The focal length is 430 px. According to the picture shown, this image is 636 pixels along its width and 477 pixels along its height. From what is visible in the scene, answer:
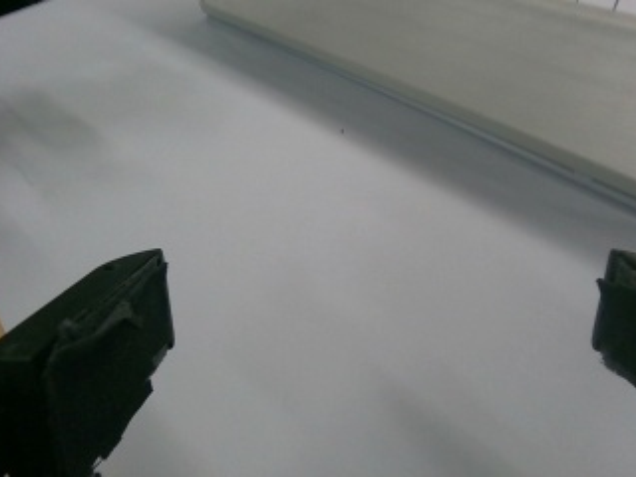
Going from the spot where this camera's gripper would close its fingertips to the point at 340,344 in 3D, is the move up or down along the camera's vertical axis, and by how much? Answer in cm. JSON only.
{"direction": "down", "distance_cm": 3.7}

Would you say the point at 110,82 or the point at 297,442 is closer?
the point at 297,442

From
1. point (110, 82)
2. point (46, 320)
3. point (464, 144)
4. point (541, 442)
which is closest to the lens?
point (46, 320)

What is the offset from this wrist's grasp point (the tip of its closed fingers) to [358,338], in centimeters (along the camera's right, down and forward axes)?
(0.2, 3.5, 6.6)

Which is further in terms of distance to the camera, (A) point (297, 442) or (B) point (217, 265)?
(B) point (217, 265)

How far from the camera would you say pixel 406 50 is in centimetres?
28.2

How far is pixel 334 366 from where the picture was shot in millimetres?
172

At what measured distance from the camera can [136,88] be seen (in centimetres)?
32.6

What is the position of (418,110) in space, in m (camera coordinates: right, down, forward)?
(0.062, -0.079, 0.263)

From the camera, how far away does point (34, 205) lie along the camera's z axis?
0.848 ft

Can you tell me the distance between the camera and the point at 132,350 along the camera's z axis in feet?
0.240

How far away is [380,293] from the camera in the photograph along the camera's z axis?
0.621 ft

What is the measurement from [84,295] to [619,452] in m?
0.165

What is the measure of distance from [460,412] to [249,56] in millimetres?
289

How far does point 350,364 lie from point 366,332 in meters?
0.015

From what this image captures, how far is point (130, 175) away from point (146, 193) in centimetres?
2.2

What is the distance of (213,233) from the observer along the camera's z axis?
0.225 meters

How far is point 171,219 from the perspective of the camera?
0.774 feet

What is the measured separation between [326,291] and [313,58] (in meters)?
0.188

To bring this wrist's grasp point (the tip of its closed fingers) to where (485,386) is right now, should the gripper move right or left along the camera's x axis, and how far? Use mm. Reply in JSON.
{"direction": "right", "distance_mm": 47}

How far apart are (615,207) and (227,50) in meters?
0.290

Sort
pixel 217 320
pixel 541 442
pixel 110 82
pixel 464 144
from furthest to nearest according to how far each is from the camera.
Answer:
pixel 110 82 → pixel 464 144 → pixel 217 320 → pixel 541 442

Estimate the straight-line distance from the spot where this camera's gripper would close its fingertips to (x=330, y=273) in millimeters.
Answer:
89

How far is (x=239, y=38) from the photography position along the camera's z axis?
0.353 meters

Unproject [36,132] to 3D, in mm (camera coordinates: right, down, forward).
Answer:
(-193, -73, 306)

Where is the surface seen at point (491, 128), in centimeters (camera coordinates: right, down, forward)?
(9.4, -6.0, 22.8)

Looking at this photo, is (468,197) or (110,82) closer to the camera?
(468,197)
